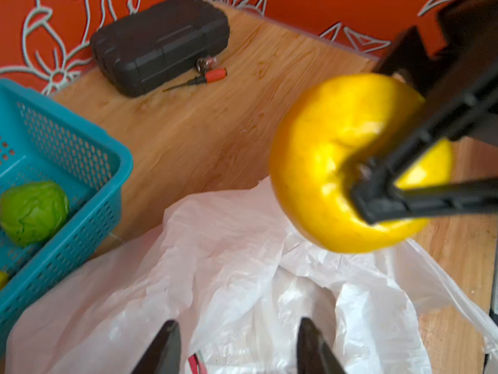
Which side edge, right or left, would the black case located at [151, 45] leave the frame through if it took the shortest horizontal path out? Left.
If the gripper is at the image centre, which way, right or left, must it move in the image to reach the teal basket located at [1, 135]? Left.
